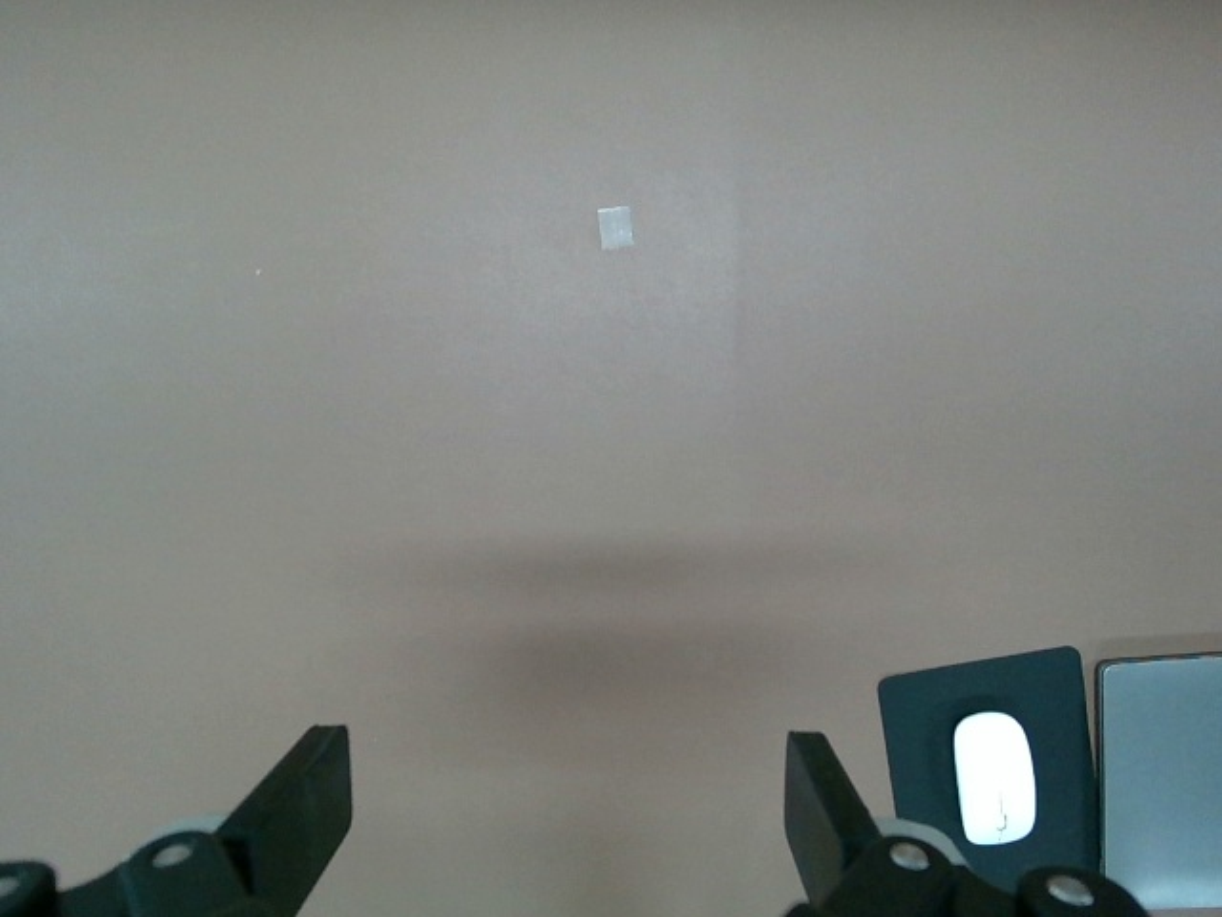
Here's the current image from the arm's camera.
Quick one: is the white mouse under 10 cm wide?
yes

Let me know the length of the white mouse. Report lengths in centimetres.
Maybe 10.2 cm.

